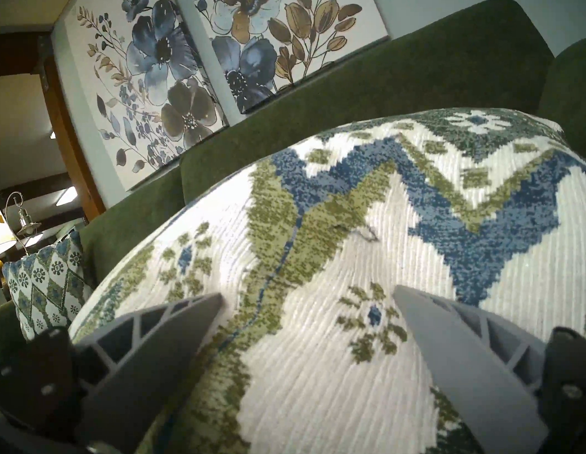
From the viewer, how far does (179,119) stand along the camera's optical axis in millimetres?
1182

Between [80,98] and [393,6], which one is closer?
[393,6]

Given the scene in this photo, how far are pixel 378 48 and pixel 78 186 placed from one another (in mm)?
1946

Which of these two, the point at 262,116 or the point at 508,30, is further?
the point at 262,116

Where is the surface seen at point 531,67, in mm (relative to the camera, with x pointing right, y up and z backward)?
(430, 292, -374)

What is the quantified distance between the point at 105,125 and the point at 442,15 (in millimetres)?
1664

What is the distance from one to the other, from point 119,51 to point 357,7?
1.157 metres

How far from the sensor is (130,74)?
119.8 cm

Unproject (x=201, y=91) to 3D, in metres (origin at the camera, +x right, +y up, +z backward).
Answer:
(-0.389, 0.570, -1.092)

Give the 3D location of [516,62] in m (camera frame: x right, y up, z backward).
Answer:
(0.403, 0.301, -0.385)

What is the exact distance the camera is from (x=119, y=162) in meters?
1.433

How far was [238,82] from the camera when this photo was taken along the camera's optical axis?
1015 millimetres

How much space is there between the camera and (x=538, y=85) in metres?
0.369

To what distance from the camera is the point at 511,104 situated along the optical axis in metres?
0.390

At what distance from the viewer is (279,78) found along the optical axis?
951mm

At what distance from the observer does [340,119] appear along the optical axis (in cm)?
55.5

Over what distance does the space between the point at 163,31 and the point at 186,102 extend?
343 mm

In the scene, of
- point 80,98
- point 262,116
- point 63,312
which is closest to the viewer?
point 262,116

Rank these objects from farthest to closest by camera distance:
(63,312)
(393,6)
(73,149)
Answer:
(73,149)
(63,312)
(393,6)

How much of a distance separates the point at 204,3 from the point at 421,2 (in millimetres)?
816

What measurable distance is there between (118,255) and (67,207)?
5.824m

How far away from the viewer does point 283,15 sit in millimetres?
861
